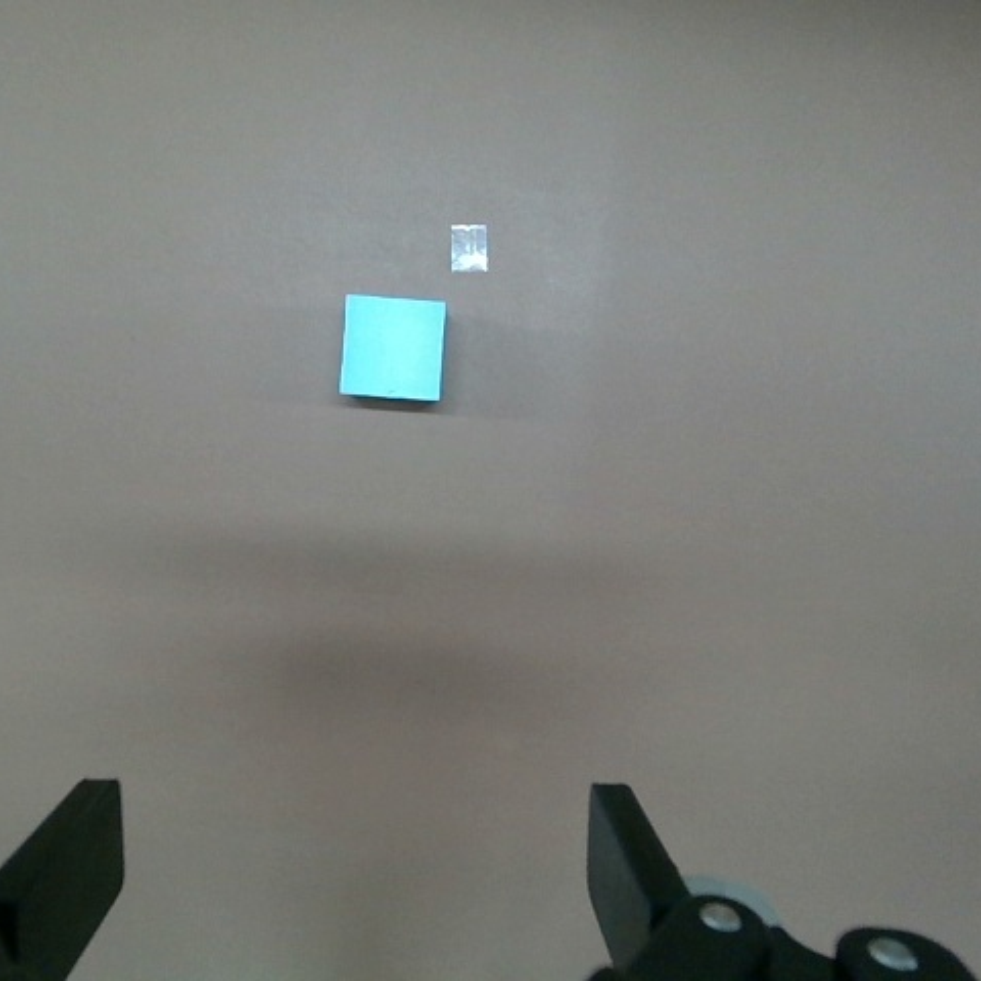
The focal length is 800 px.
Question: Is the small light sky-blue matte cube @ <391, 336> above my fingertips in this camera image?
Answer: yes

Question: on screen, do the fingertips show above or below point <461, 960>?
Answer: above

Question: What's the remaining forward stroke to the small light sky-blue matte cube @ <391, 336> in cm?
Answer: 34.1 centimetres

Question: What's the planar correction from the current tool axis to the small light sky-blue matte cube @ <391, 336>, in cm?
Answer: 0.1 centimetres left / 13.4 centimetres up

